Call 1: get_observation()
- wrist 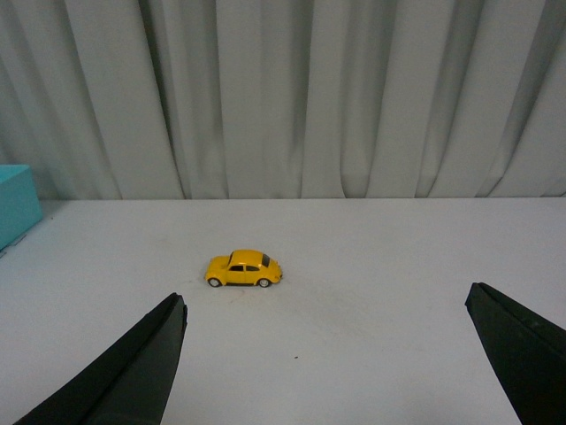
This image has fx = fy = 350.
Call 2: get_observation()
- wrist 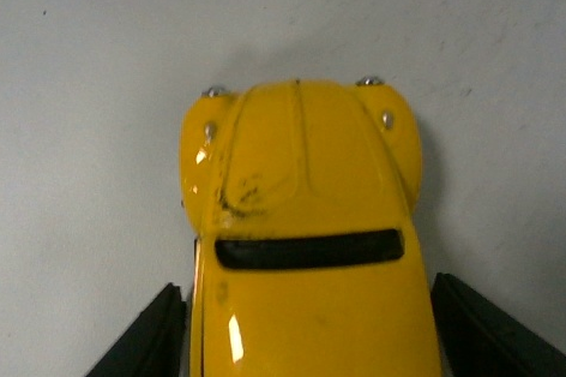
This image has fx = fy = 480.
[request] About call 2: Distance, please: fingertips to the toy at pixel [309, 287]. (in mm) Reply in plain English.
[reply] Distance from the fingertips to the toy at pixel [309, 287]: 21 millimeters.
